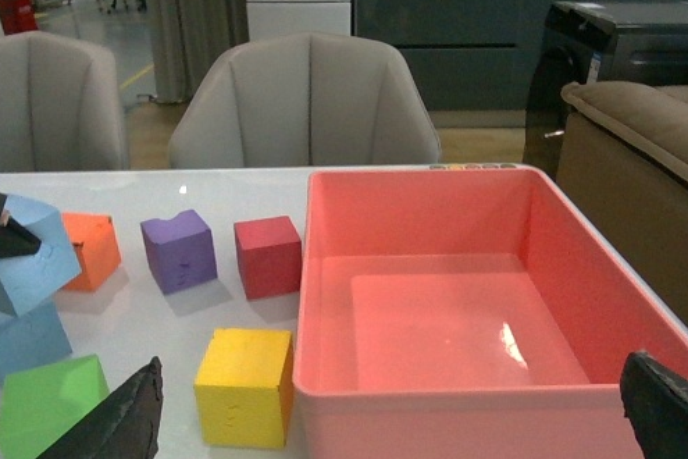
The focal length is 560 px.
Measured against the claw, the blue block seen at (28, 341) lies left.
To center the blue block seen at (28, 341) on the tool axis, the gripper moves 26 centimetres to the left and 23 centimetres down.
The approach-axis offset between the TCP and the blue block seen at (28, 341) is 28 centimetres.
